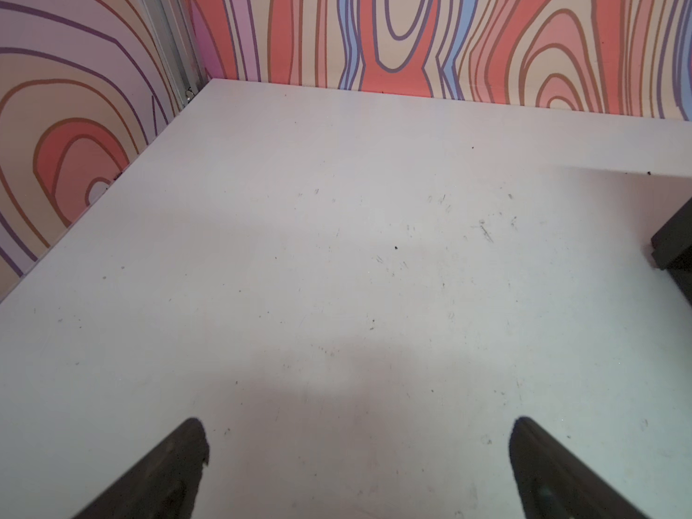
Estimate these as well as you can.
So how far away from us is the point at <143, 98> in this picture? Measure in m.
Close to 0.373 m.
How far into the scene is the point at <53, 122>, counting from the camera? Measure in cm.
28.2 cm.
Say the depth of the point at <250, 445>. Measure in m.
It's 0.152 m away.
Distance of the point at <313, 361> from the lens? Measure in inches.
7.0 in or so.
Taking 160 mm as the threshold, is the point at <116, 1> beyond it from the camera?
Yes.
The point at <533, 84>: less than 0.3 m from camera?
No.
